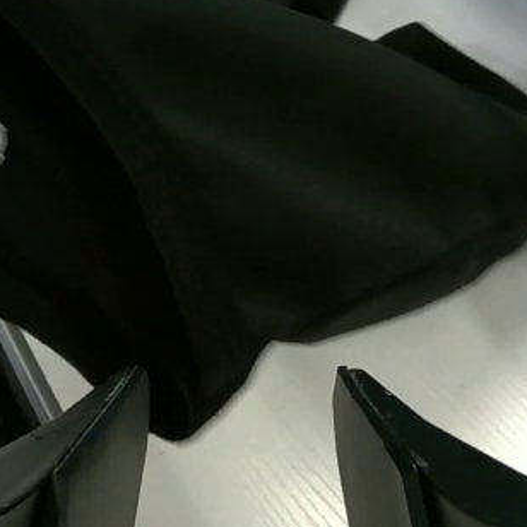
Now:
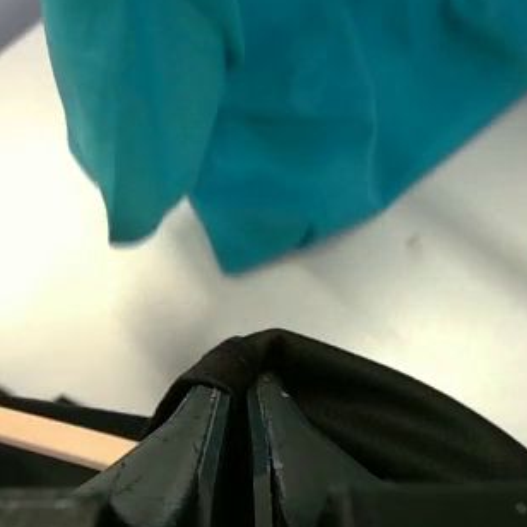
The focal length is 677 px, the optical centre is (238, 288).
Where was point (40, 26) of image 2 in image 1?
out of view
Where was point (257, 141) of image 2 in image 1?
out of view
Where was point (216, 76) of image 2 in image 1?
out of view
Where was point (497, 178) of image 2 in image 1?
out of view
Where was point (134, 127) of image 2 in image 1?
out of view
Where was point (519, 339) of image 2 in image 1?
out of view
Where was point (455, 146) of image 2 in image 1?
out of view
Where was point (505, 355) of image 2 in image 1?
out of view
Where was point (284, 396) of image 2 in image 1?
on the gripper
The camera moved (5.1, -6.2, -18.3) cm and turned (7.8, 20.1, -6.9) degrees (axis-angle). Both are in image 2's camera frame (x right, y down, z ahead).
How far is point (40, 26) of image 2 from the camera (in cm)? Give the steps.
In image 1: out of view, so can't triangulate
Depth by eye ≈ 72.5 cm
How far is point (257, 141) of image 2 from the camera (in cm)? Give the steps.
In image 1: out of view, so can't triangulate
Depth by eye ≈ 52.4 cm
